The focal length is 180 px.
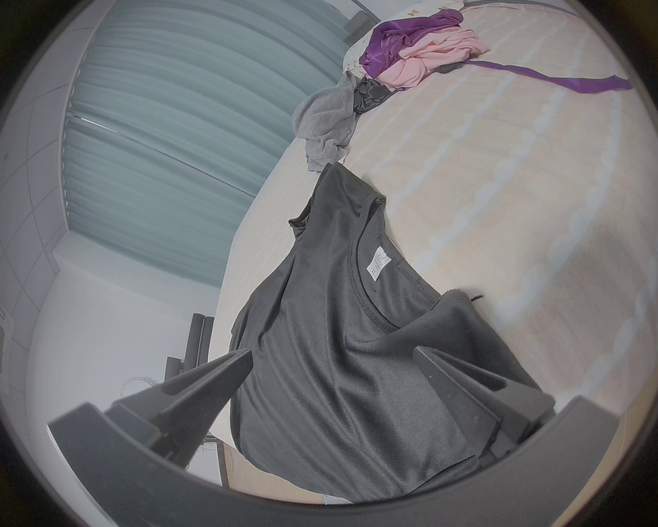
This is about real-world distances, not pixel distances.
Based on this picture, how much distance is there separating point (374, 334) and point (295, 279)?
0.171 m

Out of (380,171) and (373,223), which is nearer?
(373,223)

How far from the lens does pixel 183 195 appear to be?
4.388 feet

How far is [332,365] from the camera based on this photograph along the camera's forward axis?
0.530 ft

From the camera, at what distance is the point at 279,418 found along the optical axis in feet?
0.678

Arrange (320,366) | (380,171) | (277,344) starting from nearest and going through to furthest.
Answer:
(320,366) → (380,171) → (277,344)

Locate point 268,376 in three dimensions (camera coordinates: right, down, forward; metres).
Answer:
(-0.104, 0.195, 0.268)

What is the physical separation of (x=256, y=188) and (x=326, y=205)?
156.0 cm

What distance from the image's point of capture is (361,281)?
0.629ft

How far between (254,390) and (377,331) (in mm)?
294

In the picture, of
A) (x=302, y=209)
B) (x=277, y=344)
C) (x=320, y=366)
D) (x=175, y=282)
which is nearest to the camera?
(x=320, y=366)

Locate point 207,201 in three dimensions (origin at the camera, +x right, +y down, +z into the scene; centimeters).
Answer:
(-117.7, -60.0, 146.5)

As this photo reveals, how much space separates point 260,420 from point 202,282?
2.656m

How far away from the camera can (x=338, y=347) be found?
17.5cm

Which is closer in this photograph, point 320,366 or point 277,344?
point 320,366

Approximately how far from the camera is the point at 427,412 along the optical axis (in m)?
0.094

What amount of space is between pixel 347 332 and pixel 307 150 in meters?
0.369

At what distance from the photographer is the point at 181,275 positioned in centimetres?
205.7

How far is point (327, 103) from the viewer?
1.060 feet

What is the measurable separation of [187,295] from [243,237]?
1.894 metres

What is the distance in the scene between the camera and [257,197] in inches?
45.31

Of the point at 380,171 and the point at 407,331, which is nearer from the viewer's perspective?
the point at 407,331

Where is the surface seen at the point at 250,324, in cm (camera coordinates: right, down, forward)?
(-19.0, 14.7, 39.6)
